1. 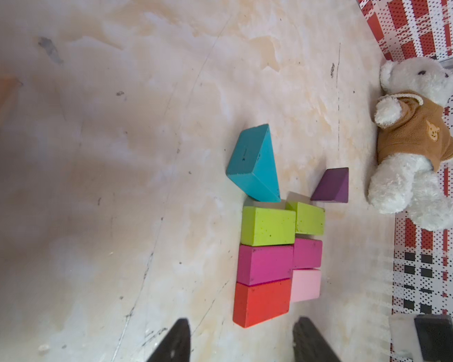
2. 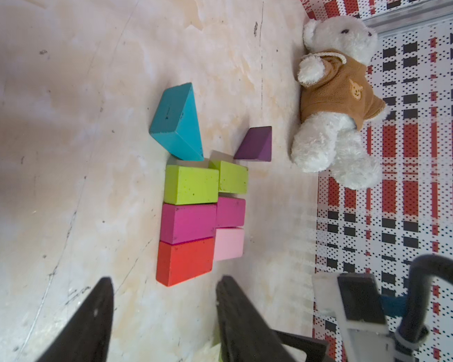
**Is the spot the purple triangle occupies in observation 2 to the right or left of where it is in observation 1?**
left

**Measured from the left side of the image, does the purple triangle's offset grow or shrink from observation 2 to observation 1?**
grow

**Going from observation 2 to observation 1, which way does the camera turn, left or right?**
left

